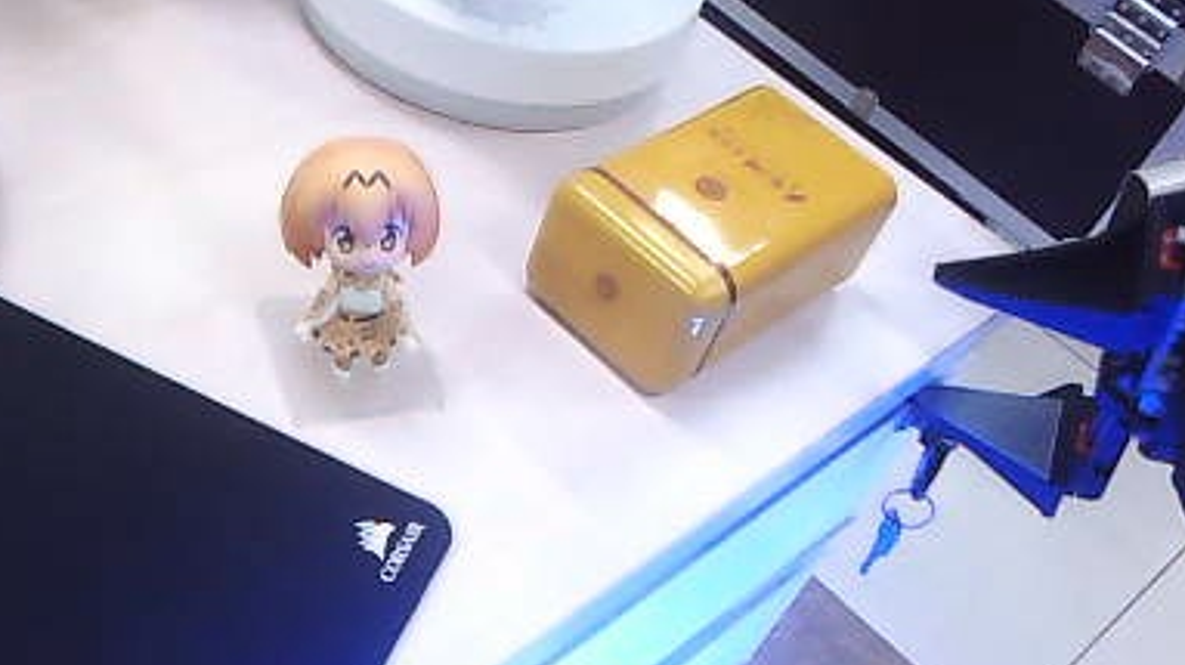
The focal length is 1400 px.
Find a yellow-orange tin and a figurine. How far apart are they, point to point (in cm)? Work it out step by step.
Yellow-orange tin: at (672, 248), depth: about 53.4 cm
Figurine: at (357, 205), depth: about 47.1 cm
Difference across the image: about 11.8 cm
Depth difference = 53.4 - 47.1 = 6.3 cm
Total distance = sqrt(difference across the image^2 + depth difference^2) = sqrt(11.8^2 + 6.3^2) = 13.4 cm
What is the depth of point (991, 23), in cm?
169.7
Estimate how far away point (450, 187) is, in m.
0.63
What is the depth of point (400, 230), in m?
0.48
